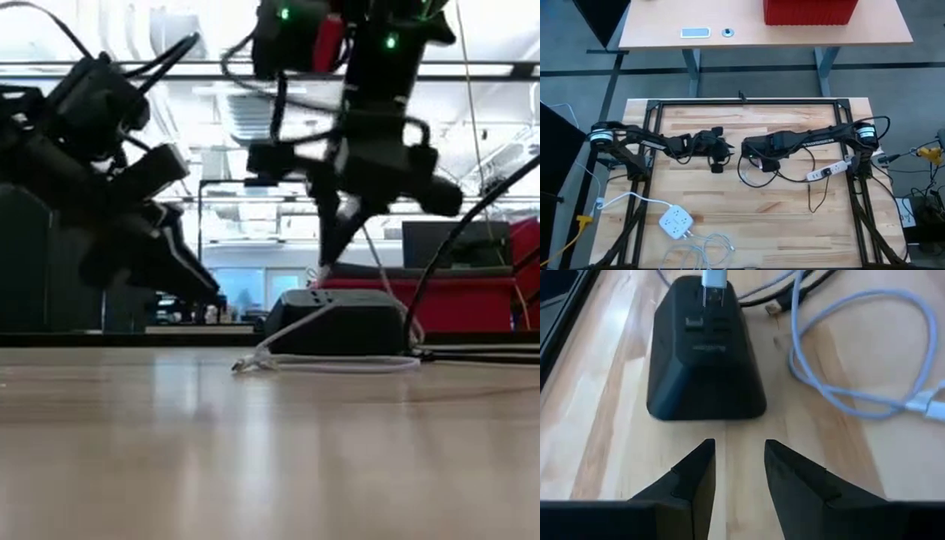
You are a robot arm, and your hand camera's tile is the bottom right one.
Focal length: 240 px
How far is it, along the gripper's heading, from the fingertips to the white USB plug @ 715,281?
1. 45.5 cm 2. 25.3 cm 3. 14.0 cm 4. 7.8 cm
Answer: 4
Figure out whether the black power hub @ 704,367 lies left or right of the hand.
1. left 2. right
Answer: 1
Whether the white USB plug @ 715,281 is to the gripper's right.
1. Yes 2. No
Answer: 2
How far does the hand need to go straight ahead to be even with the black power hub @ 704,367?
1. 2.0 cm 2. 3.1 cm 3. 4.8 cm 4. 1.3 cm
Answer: 3
